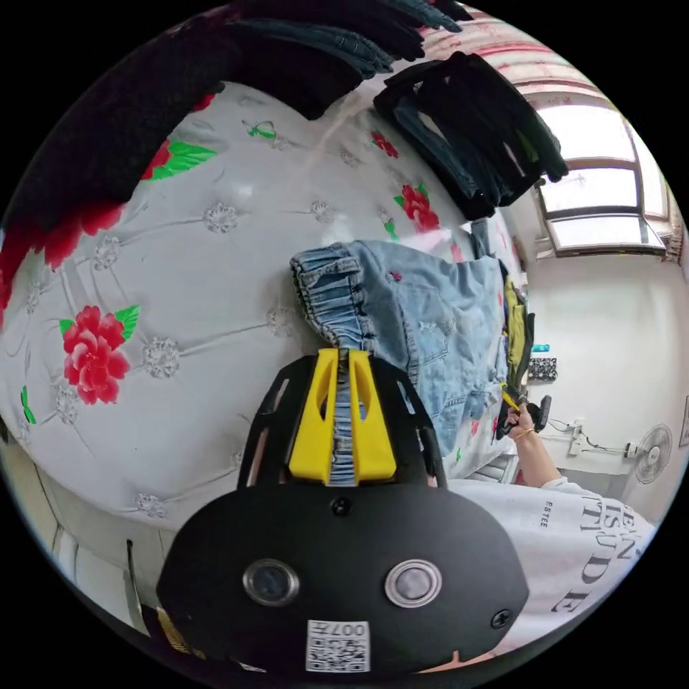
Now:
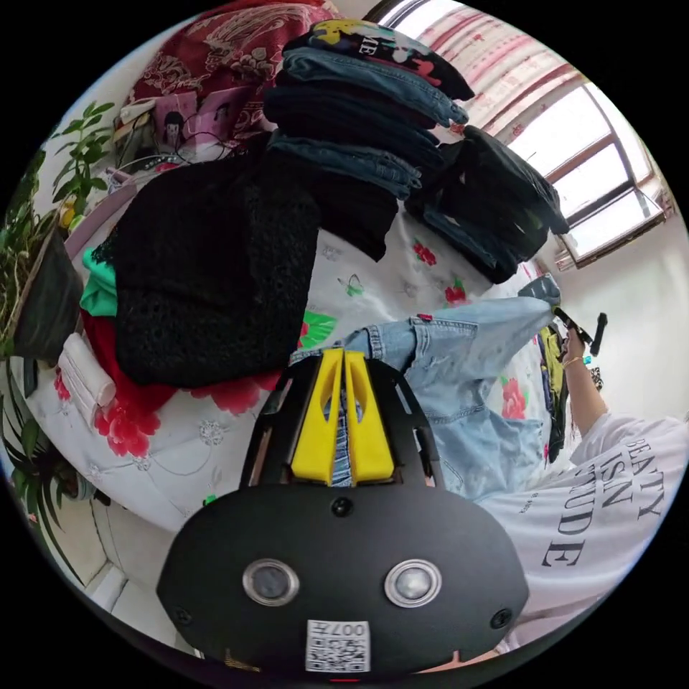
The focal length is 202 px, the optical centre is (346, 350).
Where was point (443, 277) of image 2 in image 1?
[403, 173]
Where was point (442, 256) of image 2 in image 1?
[408, 158]
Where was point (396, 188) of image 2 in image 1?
[358, 63]
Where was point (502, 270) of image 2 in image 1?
[481, 200]
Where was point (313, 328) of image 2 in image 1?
[178, 158]
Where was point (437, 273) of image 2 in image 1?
[396, 166]
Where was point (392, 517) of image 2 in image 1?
on the gripper
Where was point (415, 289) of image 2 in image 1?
[358, 162]
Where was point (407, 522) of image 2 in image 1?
on the gripper
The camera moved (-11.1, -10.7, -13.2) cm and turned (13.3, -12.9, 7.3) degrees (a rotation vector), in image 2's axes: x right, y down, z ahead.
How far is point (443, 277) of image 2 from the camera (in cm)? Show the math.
Match in image 1: (403, 173)
Lens distortion: too large to triangulate
Depth by eye ~ 49.6 cm
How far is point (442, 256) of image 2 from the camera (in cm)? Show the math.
Match in image 1: (408, 158)
Lens distortion: too large to triangulate
Depth by eye ~ 53.0 cm
